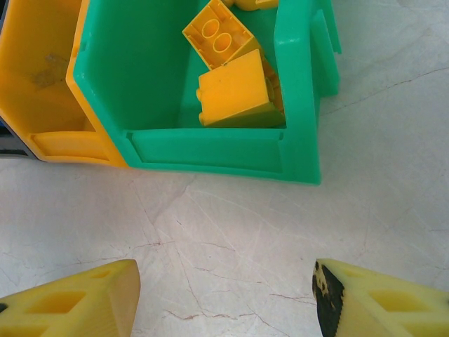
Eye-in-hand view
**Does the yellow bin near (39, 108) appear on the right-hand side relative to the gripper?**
No.

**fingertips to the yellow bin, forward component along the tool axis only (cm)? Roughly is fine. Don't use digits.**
Sixteen centimetres.

